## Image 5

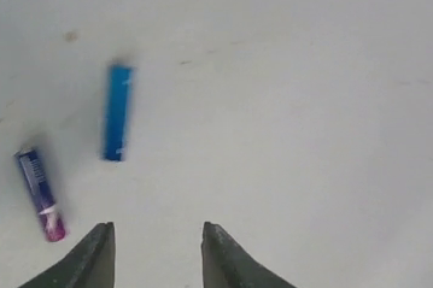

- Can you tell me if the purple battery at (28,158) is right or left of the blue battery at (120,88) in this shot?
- left
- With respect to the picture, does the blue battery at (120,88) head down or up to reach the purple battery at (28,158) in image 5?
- down
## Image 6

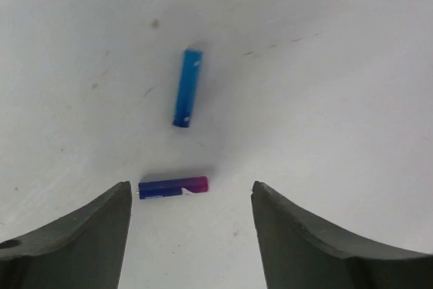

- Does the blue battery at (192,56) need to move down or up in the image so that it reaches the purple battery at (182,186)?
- down
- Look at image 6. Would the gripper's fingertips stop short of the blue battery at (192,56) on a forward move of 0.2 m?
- no
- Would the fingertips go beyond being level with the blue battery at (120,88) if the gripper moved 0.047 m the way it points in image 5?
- no
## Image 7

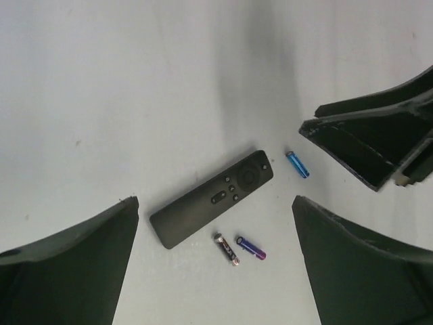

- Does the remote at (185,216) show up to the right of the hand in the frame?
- no
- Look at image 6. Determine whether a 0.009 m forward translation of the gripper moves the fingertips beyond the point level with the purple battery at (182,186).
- no
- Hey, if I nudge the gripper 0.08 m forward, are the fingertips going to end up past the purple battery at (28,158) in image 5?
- yes
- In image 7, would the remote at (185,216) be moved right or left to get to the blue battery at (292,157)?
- right
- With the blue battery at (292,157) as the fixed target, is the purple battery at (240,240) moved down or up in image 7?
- up
